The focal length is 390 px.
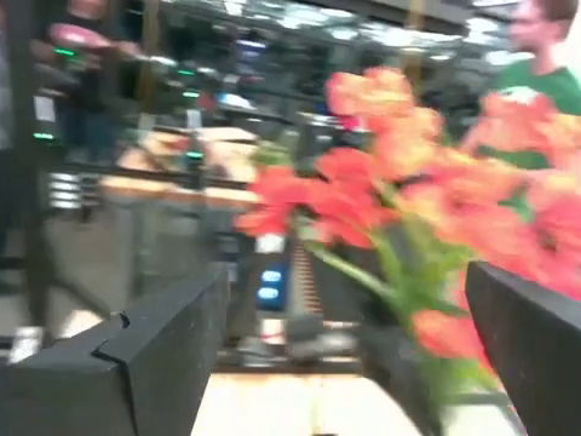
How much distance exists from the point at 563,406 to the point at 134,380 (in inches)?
2.94

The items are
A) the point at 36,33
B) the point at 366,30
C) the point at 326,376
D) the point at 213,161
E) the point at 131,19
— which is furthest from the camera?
the point at 366,30

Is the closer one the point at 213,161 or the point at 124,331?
the point at 124,331

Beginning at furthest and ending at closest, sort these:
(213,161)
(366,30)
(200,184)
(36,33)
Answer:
(366,30), (213,161), (200,184), (36,33)

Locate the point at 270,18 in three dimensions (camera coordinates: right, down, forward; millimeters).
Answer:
(-228, -2332, 4592)

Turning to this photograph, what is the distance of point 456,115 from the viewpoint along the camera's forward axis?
5.303 m

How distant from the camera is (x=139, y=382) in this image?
6.5 centimetres

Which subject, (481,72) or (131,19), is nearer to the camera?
(131,19)

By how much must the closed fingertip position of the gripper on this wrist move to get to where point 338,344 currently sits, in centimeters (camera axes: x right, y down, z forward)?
(1.9, 8.1, 19.8)

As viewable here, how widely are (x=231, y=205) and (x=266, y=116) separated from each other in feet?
5.959

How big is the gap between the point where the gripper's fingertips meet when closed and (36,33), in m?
0.667

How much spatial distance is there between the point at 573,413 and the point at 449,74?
226.82 inches

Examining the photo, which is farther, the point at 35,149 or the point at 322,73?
the point at 322,73

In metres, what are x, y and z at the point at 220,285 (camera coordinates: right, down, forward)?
(-0.017, 0.017, 0.100)

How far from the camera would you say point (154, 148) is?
2.189 m

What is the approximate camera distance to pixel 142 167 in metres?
1.906

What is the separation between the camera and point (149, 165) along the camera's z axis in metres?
1.946

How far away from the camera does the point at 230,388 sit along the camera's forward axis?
82.4 cm

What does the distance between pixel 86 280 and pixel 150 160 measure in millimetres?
875

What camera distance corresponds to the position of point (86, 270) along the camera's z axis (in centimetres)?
242.7

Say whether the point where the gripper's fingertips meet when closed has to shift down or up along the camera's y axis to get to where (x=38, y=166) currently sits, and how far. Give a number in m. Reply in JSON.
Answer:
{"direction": "up", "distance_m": 0.099}

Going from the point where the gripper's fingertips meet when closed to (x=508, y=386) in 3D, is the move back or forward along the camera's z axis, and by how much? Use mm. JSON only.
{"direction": "back", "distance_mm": 24}

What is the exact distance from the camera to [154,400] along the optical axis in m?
0.069

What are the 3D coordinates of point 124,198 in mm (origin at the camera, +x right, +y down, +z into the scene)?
(-702, -85, 1721)

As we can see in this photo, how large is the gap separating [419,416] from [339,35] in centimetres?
512.7

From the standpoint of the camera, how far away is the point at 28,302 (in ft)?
2.412

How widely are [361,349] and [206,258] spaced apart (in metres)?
2.306
